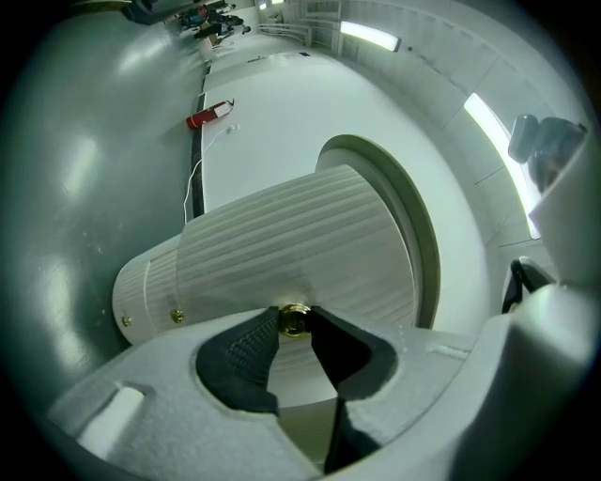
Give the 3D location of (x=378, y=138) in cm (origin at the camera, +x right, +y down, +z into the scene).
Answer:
(65.3, -82.6, 93.4)

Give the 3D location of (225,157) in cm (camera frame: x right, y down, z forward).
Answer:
(-55.7, -61.7, 91.7)

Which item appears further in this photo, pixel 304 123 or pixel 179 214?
pixel 304 123

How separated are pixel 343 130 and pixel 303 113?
1.300 ft

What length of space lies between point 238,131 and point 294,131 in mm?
481

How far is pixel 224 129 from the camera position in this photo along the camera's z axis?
3.273 ft

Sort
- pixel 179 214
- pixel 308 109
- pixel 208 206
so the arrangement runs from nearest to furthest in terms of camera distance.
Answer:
1. pixel 179 214
2. pixel 208 206
3. pixel 308 109

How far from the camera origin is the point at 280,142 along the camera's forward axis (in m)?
0.941

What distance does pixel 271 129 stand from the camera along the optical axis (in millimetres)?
977

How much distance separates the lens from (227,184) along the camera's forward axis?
0.861 metres

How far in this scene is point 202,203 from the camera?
823mm

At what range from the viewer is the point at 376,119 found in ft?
3.228

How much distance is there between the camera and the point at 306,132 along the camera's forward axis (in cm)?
95.7

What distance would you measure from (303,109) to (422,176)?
1.162 metres

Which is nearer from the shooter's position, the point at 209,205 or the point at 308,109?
the point at 209,205

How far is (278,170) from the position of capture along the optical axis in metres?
0.881

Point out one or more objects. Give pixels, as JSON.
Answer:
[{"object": "red fire extinguisher", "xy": [208, 114]}, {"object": "drawer", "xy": [281, 240]}]

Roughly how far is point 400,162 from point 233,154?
128.7 cm
